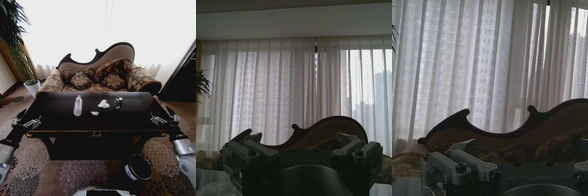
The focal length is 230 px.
| camera depth of pixel (541, 2) | 8.2 ft |
| nearer the camera, pixel (546, 83) or pixel (530, 107) | pixel (530, 107) |
| camera-nearest of pixel (555, 131) and pixel (419, 133) | pixel (555, 131) |
| pixel (508, 86) ↔ pixel (555, 131) distance | 2.7 ft |
| pixel (410, 29) depth value | 7.9 ft |
